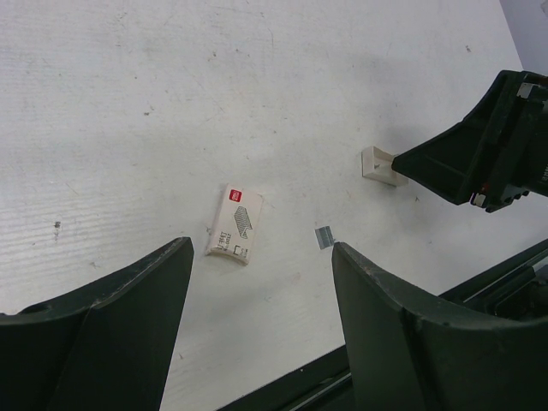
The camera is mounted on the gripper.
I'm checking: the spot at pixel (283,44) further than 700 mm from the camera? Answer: no
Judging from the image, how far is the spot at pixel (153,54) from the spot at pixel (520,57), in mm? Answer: 711
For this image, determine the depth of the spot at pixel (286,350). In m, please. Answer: 0.26
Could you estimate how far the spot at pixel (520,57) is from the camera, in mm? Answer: 644
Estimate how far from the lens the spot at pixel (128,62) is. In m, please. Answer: 0.25
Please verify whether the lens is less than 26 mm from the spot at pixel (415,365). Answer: no
